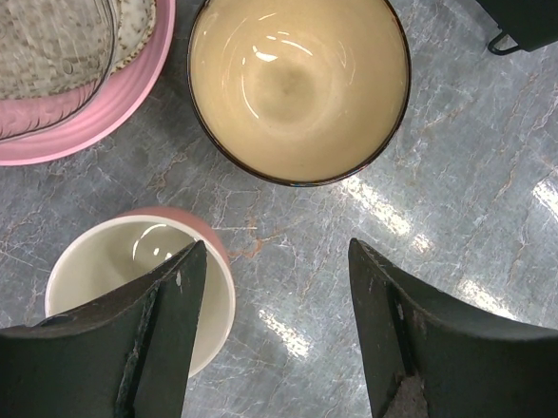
- Should an alarm that triggers when the mug is right of the gripper in the camera view stay silent?
(A) yes (B) no
- A
- In a sideways sweep starting at the far left edge of the camera view, does the gripper line up with the mug before or after its current spot?
(A) after (B) before
- B
- If this image were displayed mirrored, would the part of the pink plate at (115,117) show up on the left or right half?
(A) right (B) left
- A
